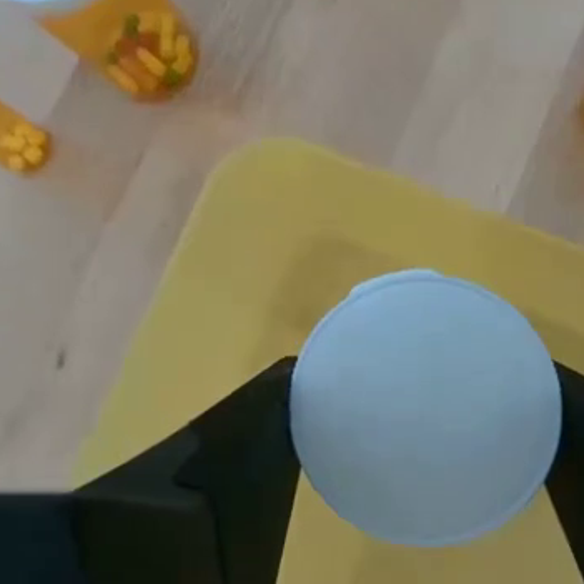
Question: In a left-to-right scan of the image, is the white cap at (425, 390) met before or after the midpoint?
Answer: after

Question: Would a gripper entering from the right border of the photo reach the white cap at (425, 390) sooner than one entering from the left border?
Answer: yes

